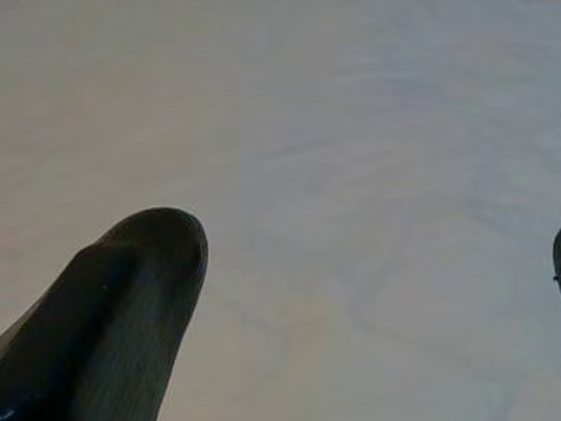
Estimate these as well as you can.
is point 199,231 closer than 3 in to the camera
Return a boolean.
false
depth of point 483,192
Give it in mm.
Roughly 363 mm.
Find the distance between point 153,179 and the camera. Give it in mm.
Estimated at 471 mm.
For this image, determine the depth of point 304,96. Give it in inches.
Depth: 19.8 in.
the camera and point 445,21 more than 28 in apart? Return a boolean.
false
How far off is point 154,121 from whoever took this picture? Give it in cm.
Close to 53.9 cm.
